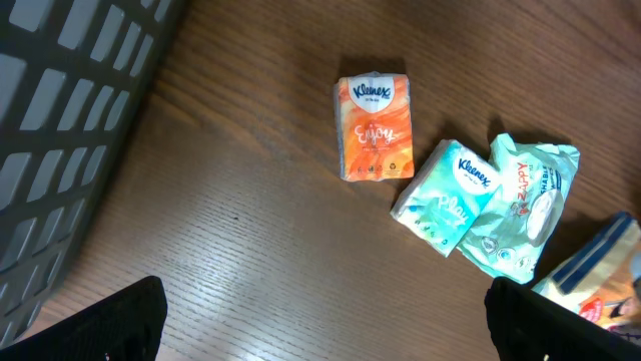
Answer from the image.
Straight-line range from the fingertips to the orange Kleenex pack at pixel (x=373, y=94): 6.6 in.
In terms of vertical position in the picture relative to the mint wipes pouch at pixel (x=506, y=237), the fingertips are further down.
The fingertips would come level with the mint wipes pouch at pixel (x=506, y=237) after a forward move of 5.2 in.
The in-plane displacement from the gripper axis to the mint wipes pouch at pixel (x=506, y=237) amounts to 5.6 in to the right and 3.0 in down.
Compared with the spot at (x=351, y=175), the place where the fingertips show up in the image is lower.
